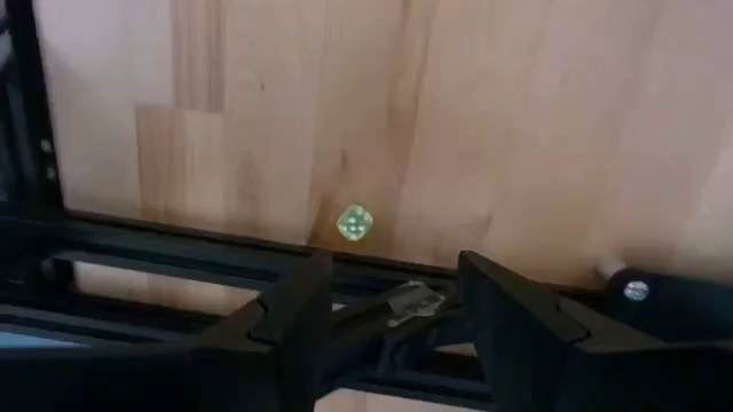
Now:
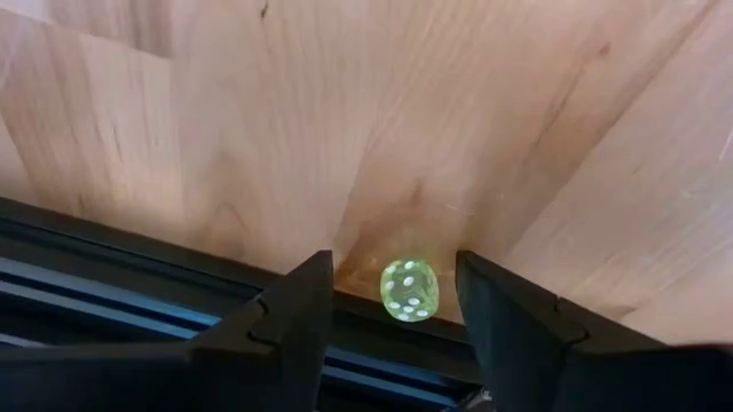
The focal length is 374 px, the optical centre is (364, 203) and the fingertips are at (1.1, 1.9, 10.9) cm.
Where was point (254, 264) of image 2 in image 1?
[263, 238]
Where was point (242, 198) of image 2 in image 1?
[255, 188]
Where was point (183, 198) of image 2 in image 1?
[224, 199]
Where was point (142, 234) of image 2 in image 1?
[198, 227]
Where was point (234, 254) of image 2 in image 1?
[252, 231]
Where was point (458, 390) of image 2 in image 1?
[391, 283]
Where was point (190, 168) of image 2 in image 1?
[229, 178]
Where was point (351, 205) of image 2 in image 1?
[313, 180]
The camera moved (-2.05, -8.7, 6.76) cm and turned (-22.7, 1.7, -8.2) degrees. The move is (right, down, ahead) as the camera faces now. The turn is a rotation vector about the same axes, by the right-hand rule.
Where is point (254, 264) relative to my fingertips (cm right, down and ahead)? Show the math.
In image 1: (263, 238)
Lens distortion: small
Corrected for the turn = (263, 238) rotated by (22.7, -1.7, 8.2) degrees = (252, 69)
Parallax in y = 69 - 264 = -195 px
Pixels from centre = 69 - 203 = -134 px
Depth = (focal length × move down - pixels from centre × move ahead) / parallax = (374 × (-8.7) - (-134) × 6.76) / (-195) = (-3253.8 - (-905.84)) / (-195) = -2347.96 / (-195) = 12.0 cm
Right of the camera = (x - centre x) × depth / focal length = (254 - 364) × 12.0 / 374 = -3.5 cm
Down from the camera = (y - centre y) × depth / focal length = (264 - 203) × 12.0 / 374 = 2.0 cm
Offset = (right, down, depth) - fingertips = (-3.5, 2.0, 12.0) - (1.1, 1.9, 10.9) = (-4.6, 0.1, 1.1) cm
Between the fingers? maybe
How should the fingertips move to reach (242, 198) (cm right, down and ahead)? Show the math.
In image 1: (255, 188)
Lens distortion: small
Corrected for the turn = (255, 188) rotated by (22.7, -1.7, 8.2) degrees = (245, 9)
Parallax in y = 9 - 198 = -189 px
Pixels from centre = 9 - 203 = -194 px
Depth = (focal length × move down - pixels from centre × move ahead) / parallax = (374 × (-8.7) - (-194) × 6.76) / (-189) = (-3253.8 - (-1311.44)) / (-189) = -1942.36 / (-189) = 10.3 cm
Right of the camera = (x - centre x) × depth / focal length = (242 - 364) × 10.3 / 374 = -3.4 cm
Down from the camera = (y - centre y) × depth / focal length = (198 - 203) × 10.3 / 374 = -0.1 cm
Offset = (right, down, depth) - fingertips = (-3.4, -0.1, 10.3) - (1.1, 1.9, 10.9) = (-4.5, -2.0, -0.6) cm
Between the fingers? no
